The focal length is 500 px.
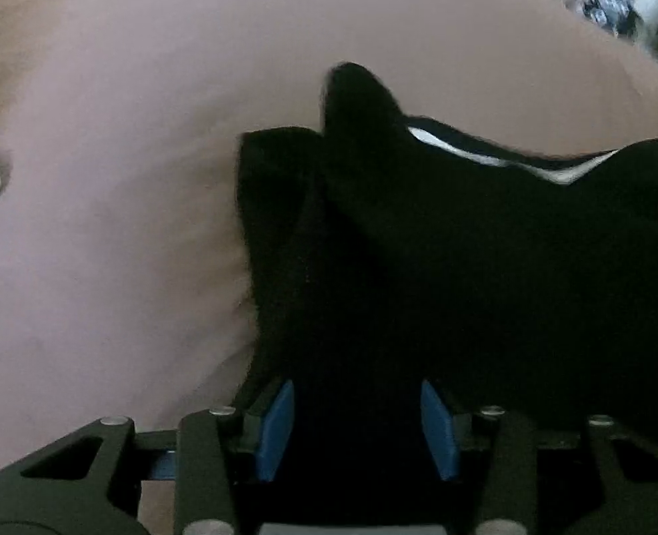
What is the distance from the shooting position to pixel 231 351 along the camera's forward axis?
0.654 feet

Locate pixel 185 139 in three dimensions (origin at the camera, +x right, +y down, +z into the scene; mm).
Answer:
(-81, -73, 268)

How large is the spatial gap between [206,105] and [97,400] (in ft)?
0.627

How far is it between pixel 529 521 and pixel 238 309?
6.52 inches

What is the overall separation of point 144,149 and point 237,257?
0.295 ft

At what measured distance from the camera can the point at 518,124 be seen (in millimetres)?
373

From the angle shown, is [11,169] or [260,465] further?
[11,169]

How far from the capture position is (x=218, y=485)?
0.255 feet

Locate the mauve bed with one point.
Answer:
[112,182]

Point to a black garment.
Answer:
(545,274)

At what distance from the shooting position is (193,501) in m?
0.073

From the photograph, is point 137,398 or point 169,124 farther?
point 169,124

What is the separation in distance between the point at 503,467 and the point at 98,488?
71mm

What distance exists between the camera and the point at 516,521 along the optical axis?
0.064 metres

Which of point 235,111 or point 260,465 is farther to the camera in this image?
point 235,111

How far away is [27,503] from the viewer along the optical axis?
2.56 inches

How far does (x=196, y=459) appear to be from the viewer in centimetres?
8.6

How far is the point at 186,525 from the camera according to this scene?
0.066 m

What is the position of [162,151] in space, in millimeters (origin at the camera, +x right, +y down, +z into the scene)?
(-92, -64, 259)
